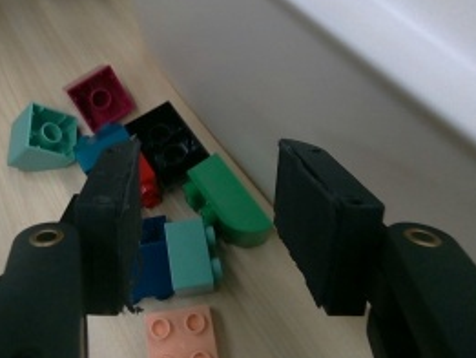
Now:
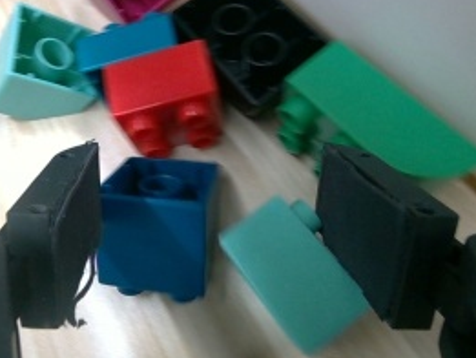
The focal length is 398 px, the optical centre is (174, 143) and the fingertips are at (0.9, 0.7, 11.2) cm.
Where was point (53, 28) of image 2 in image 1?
[51, 116]
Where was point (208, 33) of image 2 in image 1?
[146, 139]
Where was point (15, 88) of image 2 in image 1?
[29, 154]
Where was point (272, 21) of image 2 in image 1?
[182, 134]
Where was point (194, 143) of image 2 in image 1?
[147, 206]
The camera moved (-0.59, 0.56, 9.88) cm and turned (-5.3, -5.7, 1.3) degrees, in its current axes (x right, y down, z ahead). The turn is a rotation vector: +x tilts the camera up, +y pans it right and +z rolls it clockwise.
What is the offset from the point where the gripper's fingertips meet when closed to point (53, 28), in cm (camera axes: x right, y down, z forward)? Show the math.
Same point in image 1: (51, 116)
Lens distortion: small
With the camera's turn undone = (51, 116) rotated by (5.3, 5.7, -1.3) degrees = (91, 82)
Disparity in y = 82 - 28 = 54 px
Pixels from centre = 82 - 143 = -61 px
Depth = (focal length * move down - pixels from centre * move ahead) / disparity = (398 * 0.56 - (-61) * 9.88) / 54 = (222.88 - (-602.68)) / 54 = 825.56 / 54 = 15.3 cm
Right of the camera = (x - centre x) * depth / focal length = (53 - 174) * 15.3 / 398 = -4.7 cm
Down from the camera = (y - centre y) * depth / focal length = (28 - 143) * 15.3 / 398 = -4.4 cm
From the fingertips = (right, down, depth) - fingertips = (-4.7, -4.4, 15.3) - (0.9, 0.7, 11.2) = (-5.6, -5.1, 4.1) cm
Is that point where the fingertips would close? no
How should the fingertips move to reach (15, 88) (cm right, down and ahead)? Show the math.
Same point in image 1: (29, 154)
Lens distortion: small
With the camera's turn undone = (29, 154) rotated by (5.3, 5.7, -1.3) degrees = (72, 120)
Disparity in x = 72 - 15 = 57 px
Pixels from centre = 72 - 174 = -102 px
Depth = (focal length * move right - pixels from centre * move ahead) / disparity = (398 * (-0.59) - (-102) * 9.88) / 57 = (-234.82 - (-1007.76)) / 57 = 772.94 / 57 = 13.6 cm
Right of the camera = (x - centre x) * depth / focal length = (15 - 174) * 13.6 / 398 = -5.4 cm
Down from the camera = (y - centre y) * depth / focal length = (88 - 143) * 13.6 / 398 = -1.9 cm
From the fingertips = (right, down, depth) - fingertips = (-5.4, -1.9, 13.6) - (0.9, 0.7, 11.2) = (-6.3, -2.6, 2.4) cm
Is that point where the fingertips would close? no
